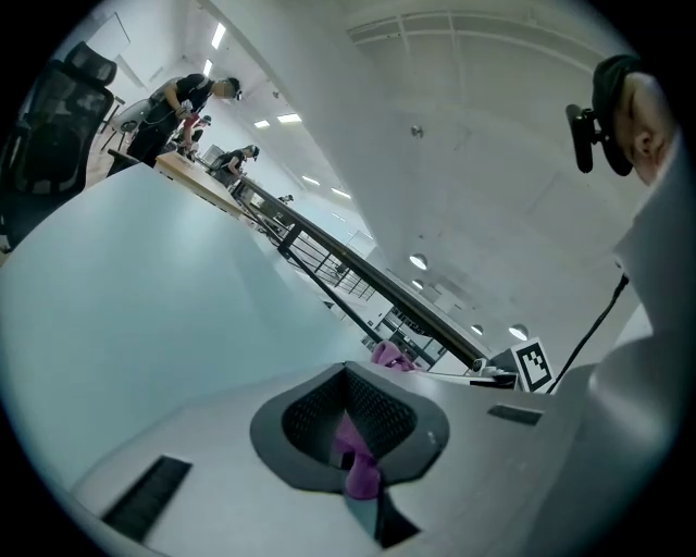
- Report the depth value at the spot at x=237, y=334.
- about 23.6 centimetres
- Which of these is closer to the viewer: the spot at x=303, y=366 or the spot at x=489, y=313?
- the spot at x=303, y=366
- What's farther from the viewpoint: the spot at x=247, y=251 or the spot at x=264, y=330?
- the spot at x=247, y=251
